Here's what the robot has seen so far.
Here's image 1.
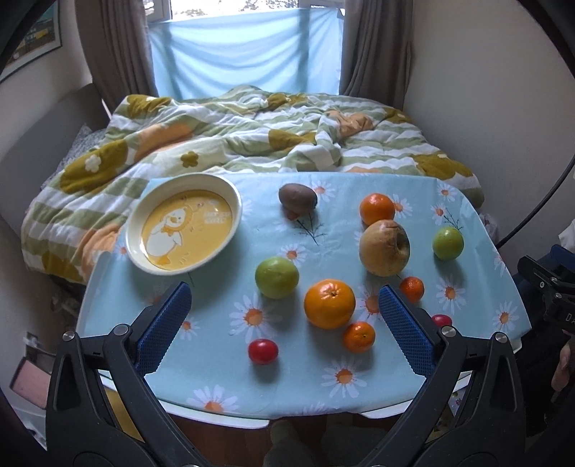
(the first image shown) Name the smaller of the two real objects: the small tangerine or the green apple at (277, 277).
the small tangerine

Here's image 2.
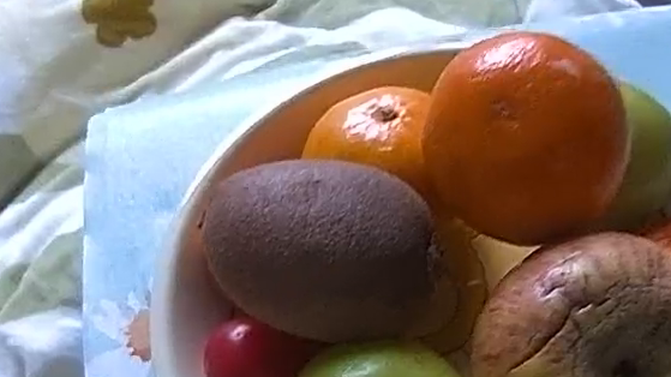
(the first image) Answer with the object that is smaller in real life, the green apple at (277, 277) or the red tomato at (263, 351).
the red tomato

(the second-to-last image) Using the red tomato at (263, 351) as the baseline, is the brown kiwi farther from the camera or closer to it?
farther

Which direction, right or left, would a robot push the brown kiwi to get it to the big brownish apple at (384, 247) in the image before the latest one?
right

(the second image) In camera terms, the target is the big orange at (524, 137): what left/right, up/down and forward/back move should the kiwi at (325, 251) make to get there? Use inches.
2.0 in to the right; 1.1 in up; 0.0 in forward

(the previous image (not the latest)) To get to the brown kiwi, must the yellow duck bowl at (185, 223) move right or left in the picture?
right

